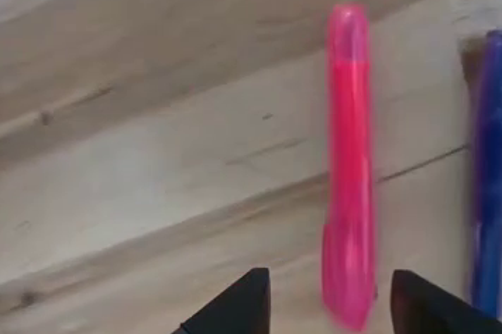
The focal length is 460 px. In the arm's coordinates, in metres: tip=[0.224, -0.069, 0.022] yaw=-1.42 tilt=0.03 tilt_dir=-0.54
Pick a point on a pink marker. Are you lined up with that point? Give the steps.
Pink marker: at (346, 168)
Spot straight below the gripper: (330, 256)
Offset right in the picture ~ 0.004 m
Offset up in the picture ~ 0.026 m
Picture right, in the arm's axes = (cos(yaw), sin(yaw)) = (cos(-1.42), sin(-1.42)) = (0.150, -0.989)
Picture up, in the arm's axes = (-sin(yaw), cos(yaw)) = (0.989, 0.150)
Move = offset right * picture right + offset up * picture up = 0.004 * (0.150, -0.989) + 0.026 * (0.989, 0.150) = (0.026, 0.000) m
New position = tip + move = (0.224, -0.069) + (0.026, 0.000) = (0.250, -0.069) m
Length of the move = sqrt(0.026**2 + 0.000**2) = 0.026 m
Lined up (within 0.02 m)? 0.026 >= 0.02, so no
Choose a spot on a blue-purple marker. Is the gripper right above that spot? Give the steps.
Blue-purple marker: at (498, 168)
Spot straight below the gripper: (330, 256)
Offset right in the picture ~ 0.043 m
Offset up in the picture ~ 0.027 m
Picture right, in the arm's axes = (cos(yaw), sin(yaw)) = (cos(-1.42), sin(-1.42)) = (0.150, -0.989)
Picture up, in the arm's axes = (-sin(yaw), cos(yaw)) = (0.989, 0.150)
Move = offset right * picture right + offset up * picture up = 0.043 * (0.150, -0.989) + 0.027 * (0.989, 0.150) = (0.033, -0.038) m
New position = tip + move = (0.224, -0.069) + (0.033, -0.038) = (0.257, -0.107) m
Length of the move = sqrt(0.033**2 + (-0.038)**2) = 0.050 m
Lined up (within 0.02 m)? 0.050 >= 0.02, so no
